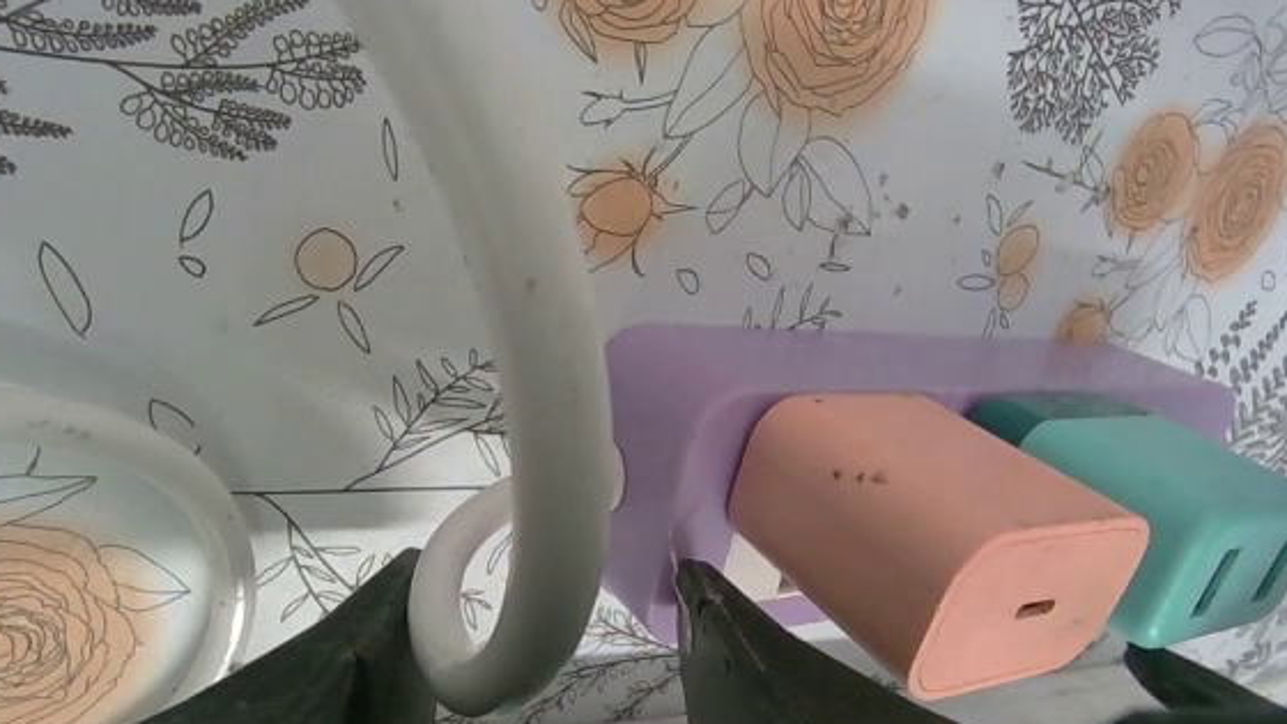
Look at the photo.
**What's the grasp width for the salmon-pink cube-shaped plug located at (x=975, y=566)? I need it in centimetres. Answer in JSON.**
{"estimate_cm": 5.7}

**Estimate the distance between the camera and the teal plug located at (x=1214, y=571). I need it in centimetres. Answer in JSON.**
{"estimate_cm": 13.9}

**Which is at less depth: the purple power strip or the salmon-pink cube-shaped plug located at (x=975, y=566)? Answer in JSON.**
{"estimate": "salmon-pink cube-shaped plug"}

